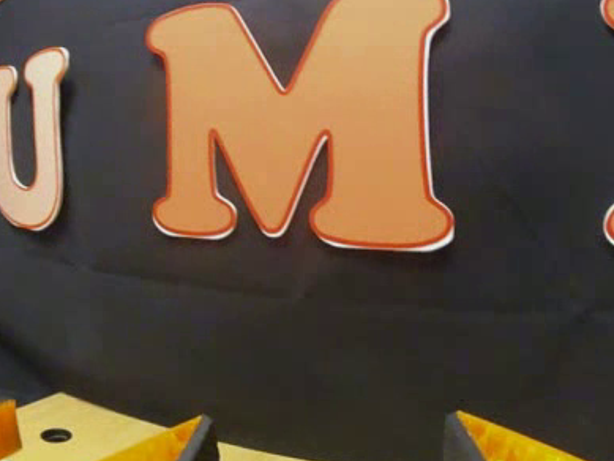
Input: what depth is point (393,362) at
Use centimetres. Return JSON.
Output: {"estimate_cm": 57.1}
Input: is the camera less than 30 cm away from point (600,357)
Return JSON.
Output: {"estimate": false}
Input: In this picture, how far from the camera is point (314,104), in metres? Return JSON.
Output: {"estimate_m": 0.525}
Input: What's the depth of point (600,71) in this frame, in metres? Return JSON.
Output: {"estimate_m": 0.419}
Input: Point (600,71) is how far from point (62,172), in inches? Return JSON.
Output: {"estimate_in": 27.9}
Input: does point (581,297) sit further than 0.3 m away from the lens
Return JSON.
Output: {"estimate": true}
